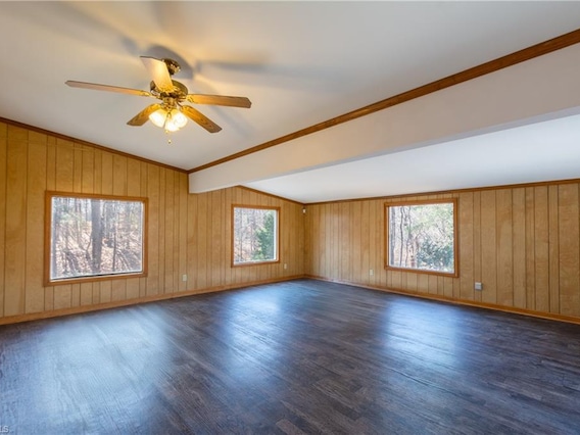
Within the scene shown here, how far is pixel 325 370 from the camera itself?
108 inches

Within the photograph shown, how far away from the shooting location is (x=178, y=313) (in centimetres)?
458

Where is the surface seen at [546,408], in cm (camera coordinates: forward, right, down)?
(217, 193, 144)

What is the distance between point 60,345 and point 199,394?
213 cm

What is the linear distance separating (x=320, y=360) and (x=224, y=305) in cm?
257

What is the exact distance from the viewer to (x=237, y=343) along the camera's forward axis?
3.41 meters

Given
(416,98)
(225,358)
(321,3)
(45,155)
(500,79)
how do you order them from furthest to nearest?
(45,155) > (225,358) > (416,98) > (500,79) > (321,3)

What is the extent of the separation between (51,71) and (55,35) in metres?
0.68

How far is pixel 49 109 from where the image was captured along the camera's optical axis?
3.64 metres

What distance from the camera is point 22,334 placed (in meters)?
3.71

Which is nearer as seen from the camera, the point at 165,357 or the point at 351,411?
the point at 351,411

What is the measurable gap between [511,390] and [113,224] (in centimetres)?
578

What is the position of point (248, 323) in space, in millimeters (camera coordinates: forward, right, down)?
(4149, -590, 1512)

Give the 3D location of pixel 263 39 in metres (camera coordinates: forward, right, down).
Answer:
(2.05, -0.18, -1.26)

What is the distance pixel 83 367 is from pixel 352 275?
217 inches

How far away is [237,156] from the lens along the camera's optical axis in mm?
4502

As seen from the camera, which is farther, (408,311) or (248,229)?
(248,229)

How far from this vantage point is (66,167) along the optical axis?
4.64 m

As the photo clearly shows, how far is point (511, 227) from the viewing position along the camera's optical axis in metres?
4.82

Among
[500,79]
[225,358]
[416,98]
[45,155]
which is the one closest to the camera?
[500,79]

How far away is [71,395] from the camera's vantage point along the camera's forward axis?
2.34 meters

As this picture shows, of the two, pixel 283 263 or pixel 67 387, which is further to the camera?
pixel 283 263

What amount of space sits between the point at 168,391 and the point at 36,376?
1335 mm
